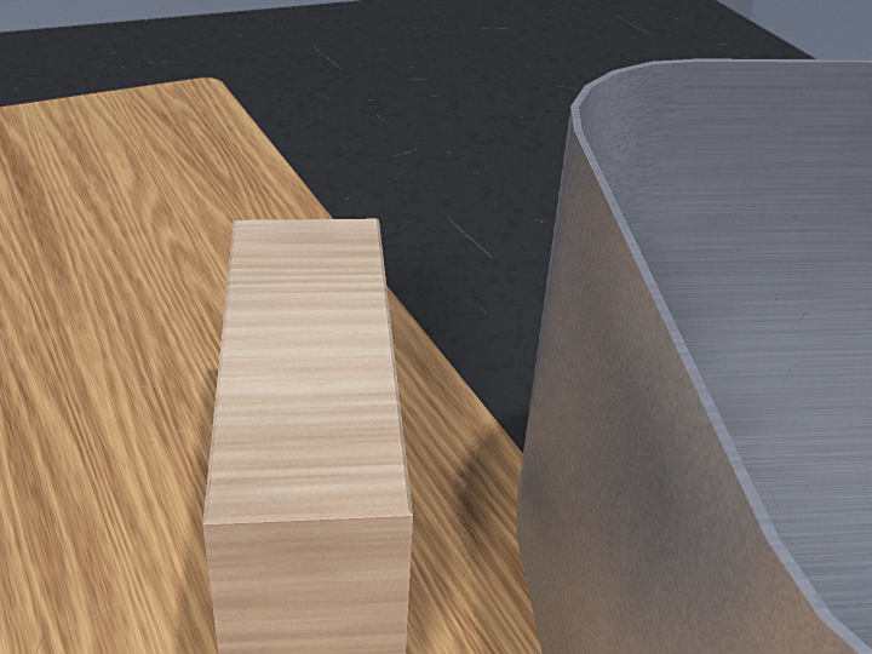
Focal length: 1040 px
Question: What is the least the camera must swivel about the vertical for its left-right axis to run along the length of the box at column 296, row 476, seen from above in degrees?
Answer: 84

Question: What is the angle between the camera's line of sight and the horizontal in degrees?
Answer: 37

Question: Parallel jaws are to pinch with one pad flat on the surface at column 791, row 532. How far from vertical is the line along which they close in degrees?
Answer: 0

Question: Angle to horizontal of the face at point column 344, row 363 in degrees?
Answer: 0

